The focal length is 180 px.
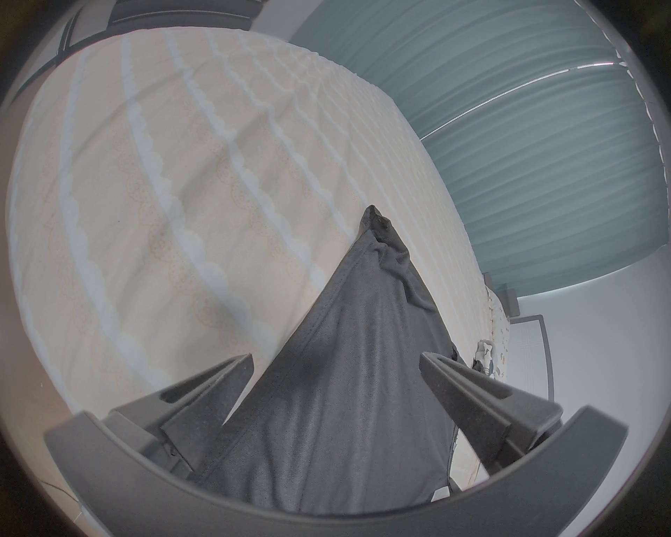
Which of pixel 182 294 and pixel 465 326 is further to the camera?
pixel 465 326

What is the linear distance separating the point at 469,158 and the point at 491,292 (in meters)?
1.035

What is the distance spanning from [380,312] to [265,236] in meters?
0.161

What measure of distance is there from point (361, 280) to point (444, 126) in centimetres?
150.9

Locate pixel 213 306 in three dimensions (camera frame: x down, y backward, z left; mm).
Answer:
(27, -113, 87)

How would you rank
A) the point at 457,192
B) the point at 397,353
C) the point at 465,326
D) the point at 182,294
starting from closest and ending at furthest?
the point at 182,294 → the point at 397,353 → the point at 465,326 → the point at 457,192

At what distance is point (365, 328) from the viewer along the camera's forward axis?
0.653 feet

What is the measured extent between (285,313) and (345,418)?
0.413ft

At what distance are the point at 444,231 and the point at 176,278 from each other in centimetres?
70.4

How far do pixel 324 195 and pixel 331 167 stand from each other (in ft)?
0.188

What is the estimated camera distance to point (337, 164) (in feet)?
0.800

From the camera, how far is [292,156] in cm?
19.2

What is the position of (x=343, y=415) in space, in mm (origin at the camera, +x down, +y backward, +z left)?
(147, -150, -8)

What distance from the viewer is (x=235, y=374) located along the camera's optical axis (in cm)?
7.3

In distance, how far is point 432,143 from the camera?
110.7cm

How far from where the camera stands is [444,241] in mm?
540

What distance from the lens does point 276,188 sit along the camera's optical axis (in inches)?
6.66

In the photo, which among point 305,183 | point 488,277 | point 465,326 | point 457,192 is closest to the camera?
point 305,183

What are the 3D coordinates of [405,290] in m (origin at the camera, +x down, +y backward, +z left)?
(0.034, -0.270, -0.110)

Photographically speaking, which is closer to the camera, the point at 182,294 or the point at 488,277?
the point at 182,294

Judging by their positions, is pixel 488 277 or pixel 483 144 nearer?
pixel 483 144

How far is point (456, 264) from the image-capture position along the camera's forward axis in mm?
589

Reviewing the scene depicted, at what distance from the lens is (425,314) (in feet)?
1.010
